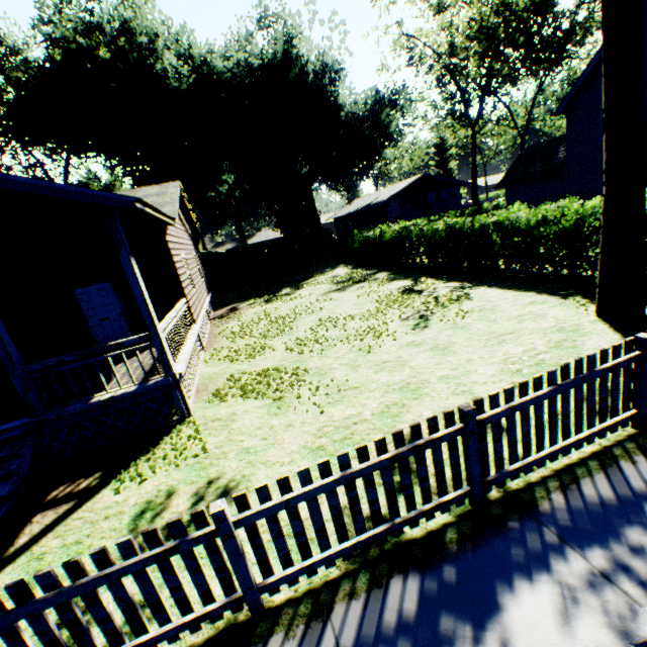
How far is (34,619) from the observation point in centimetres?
255

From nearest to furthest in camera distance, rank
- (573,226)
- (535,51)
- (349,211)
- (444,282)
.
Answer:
(573,226), (444,282), (535,51), (349,211)

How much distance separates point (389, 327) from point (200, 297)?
9.25 m

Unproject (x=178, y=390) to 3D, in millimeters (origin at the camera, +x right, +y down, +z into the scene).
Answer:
(-3157, 1463, 7039)

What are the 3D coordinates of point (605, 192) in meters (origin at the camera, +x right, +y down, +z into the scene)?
(5.85, -2.72, 6.72)

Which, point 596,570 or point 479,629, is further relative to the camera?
point 596,570

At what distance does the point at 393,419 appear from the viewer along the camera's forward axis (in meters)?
5.51

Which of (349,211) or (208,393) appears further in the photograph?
(349,211)

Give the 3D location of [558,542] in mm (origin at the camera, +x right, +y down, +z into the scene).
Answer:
(2185, 2035, 3008)

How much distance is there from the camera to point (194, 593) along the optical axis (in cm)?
340

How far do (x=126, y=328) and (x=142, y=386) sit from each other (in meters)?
5.33

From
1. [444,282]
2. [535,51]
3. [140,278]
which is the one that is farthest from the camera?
[535,51]

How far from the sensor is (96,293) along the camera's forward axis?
1047 cm

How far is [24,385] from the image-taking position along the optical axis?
6129 millimetres

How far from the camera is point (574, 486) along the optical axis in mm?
3500

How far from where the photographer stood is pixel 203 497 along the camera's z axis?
4719mm

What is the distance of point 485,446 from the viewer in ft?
11.6

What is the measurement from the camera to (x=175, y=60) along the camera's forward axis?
33219mm

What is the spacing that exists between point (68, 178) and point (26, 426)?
3862 centimetres

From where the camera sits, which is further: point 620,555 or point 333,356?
point 333,356

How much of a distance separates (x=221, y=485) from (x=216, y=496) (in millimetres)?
209

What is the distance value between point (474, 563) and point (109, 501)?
17.2 ft

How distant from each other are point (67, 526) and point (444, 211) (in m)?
43.6
